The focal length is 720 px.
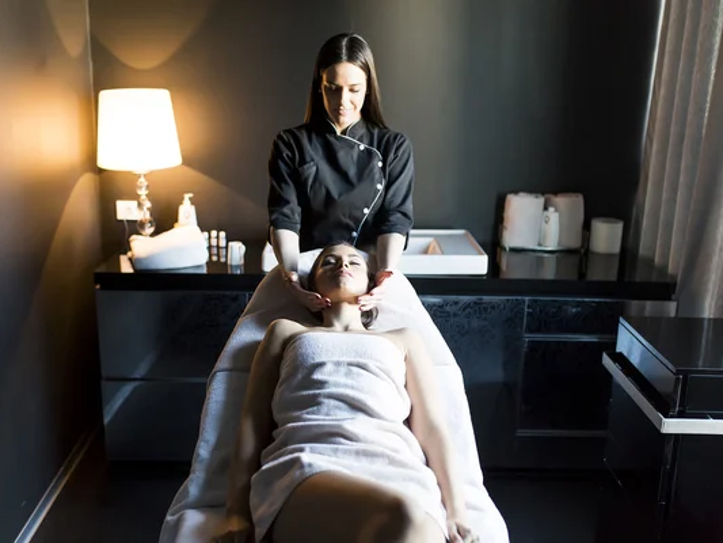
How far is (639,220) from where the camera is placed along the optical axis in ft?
9.30

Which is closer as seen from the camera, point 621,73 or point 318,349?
point 318,349

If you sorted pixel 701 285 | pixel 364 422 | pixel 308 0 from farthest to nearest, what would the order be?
pixel 308 0 > pixel 701 285 > pixel 364 422

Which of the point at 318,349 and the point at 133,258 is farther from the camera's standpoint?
the point at 133,258

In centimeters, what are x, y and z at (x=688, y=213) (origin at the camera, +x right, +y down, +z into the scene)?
(106, -19, 238)

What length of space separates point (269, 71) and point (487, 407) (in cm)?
148

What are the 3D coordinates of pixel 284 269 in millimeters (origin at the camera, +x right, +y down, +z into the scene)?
(-198, -5, 1854)

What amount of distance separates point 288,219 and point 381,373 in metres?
0.57

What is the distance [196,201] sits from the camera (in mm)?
2853

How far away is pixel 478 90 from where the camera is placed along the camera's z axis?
277 cm

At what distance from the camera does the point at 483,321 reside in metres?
2.43

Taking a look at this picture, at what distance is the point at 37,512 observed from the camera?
225 cm

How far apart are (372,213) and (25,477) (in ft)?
4.31

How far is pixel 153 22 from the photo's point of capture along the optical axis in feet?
8.81

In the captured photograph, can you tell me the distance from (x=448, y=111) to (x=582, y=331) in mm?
974

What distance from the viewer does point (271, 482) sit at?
4.48 ft

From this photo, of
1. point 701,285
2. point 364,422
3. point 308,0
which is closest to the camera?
point 364,422

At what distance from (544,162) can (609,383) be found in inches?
34.9

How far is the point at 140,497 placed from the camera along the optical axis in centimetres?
243

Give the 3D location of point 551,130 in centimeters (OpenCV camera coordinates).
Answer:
(73, -54, 281)

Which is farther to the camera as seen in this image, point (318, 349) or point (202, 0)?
point (202, 0)

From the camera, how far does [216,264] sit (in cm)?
253

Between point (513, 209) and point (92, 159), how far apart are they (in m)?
1.61
